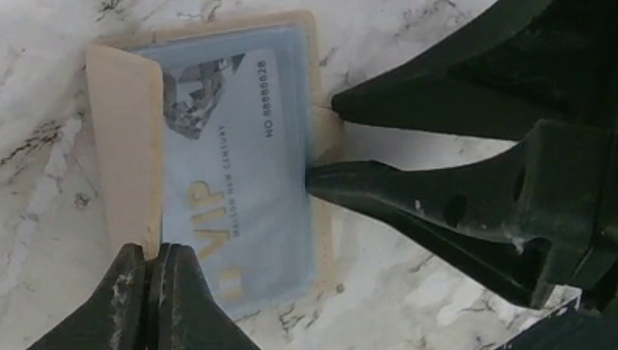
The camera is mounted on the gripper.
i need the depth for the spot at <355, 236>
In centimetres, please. About 26.8cm.
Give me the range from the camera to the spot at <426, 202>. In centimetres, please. About 18.3cm from the camera.
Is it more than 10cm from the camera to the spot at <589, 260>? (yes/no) Yes
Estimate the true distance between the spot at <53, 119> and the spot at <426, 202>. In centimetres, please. Close to 11.0cm.
